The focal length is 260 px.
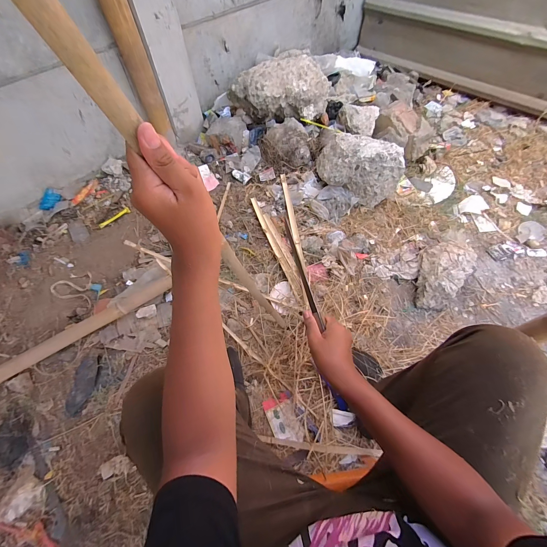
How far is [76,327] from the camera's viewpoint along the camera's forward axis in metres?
0.878

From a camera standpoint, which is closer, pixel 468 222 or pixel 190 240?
pixel 190 240

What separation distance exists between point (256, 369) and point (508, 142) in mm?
1604

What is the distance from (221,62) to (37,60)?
752 mm

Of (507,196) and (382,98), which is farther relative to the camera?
(382,98)

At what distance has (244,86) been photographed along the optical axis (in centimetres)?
121.4

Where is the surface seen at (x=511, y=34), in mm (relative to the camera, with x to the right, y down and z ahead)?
(1075, -1079, 1192)

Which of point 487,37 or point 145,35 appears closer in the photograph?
point 145,35

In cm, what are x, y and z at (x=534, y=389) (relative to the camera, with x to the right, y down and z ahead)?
(35.5, 15.8, 35.8)

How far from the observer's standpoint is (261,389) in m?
0.795

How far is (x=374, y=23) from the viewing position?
5.383 ft

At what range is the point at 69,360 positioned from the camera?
2.729ft

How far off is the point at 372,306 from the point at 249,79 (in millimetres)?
1136

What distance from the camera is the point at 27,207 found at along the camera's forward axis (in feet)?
3.701

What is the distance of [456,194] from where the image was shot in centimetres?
118.6

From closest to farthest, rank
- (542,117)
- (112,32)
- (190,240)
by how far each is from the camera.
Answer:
(190,240)
(112,32)
(542,117)

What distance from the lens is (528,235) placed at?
1071mm

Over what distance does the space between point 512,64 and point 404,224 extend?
1.007 meters

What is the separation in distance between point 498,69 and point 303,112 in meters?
1.054

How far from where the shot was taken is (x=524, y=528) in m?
0.275

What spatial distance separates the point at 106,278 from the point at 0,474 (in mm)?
596

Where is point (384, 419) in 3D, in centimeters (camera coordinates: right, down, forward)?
(15.9, 20.9, 37.8)

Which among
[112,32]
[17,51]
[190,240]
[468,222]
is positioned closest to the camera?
[190,240]
